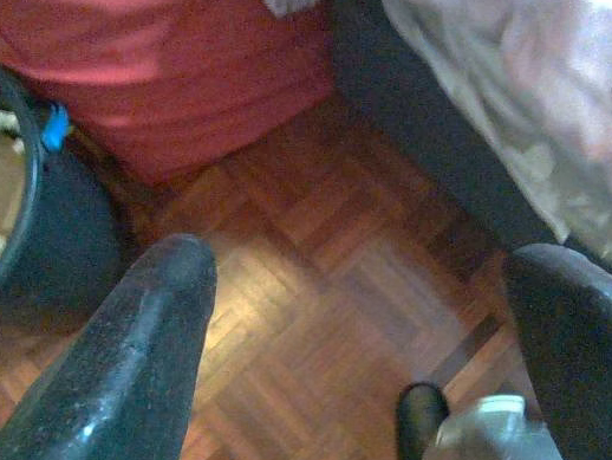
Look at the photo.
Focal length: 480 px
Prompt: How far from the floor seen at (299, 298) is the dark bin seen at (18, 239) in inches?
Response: 14.3in

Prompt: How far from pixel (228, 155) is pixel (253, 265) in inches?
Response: 6.8in

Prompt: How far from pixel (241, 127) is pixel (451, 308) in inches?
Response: 15.1in

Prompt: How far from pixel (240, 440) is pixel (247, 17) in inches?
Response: 20.6in

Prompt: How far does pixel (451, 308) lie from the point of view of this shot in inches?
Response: 25.5in

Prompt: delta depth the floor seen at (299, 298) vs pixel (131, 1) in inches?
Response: 9.4in

